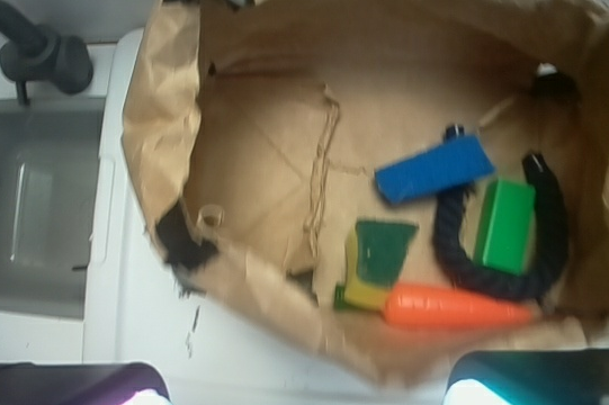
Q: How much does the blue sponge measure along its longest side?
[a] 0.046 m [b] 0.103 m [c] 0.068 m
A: [c]
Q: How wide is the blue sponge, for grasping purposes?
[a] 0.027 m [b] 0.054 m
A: [a]
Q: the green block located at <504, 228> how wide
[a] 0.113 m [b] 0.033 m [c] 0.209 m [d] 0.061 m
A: [b]
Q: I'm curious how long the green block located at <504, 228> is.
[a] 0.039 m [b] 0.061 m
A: [b]
